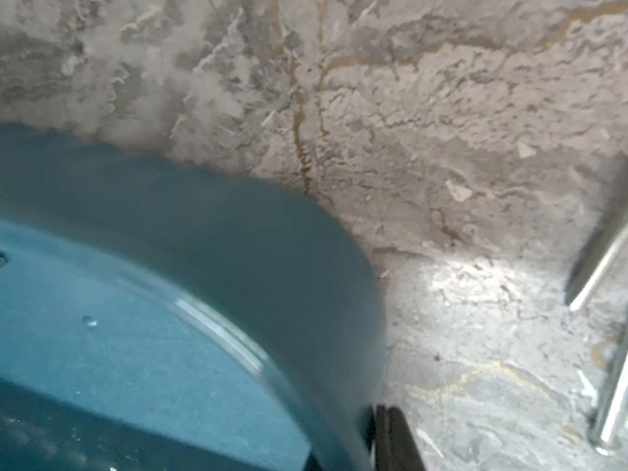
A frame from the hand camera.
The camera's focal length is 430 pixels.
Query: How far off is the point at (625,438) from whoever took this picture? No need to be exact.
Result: 123 mm.
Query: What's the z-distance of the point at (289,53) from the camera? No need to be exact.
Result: 111 mm.
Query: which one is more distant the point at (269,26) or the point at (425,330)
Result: The point at (425,330).
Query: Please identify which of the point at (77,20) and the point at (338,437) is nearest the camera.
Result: The point at (338,437).
